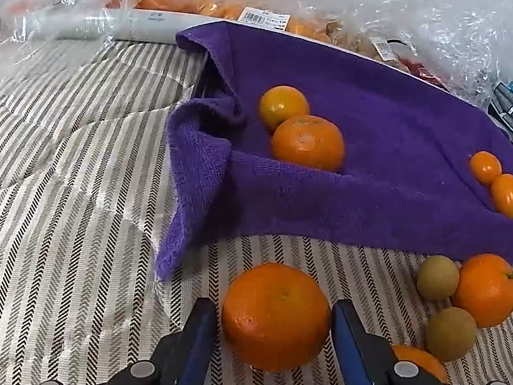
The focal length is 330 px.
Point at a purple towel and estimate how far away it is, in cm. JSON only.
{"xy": [385, 152], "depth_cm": 24.1}
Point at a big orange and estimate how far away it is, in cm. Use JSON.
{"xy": [276, 316], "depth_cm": 10.3}
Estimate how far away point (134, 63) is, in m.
0.245
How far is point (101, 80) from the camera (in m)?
0.216
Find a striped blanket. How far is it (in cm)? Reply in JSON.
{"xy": [13, 227], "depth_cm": 12.1}
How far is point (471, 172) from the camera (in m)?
0.257
